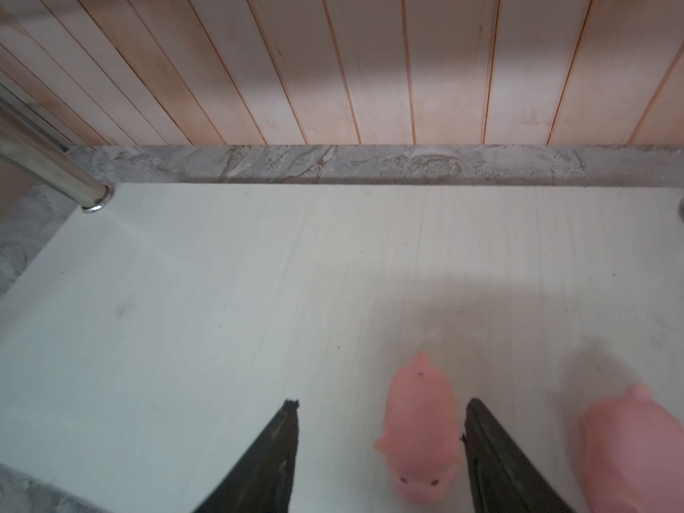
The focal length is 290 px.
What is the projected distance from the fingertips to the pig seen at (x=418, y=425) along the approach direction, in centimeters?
Looks like 0.9 centimeters.
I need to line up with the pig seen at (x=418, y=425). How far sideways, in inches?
Estimate: 0.5 inches right.
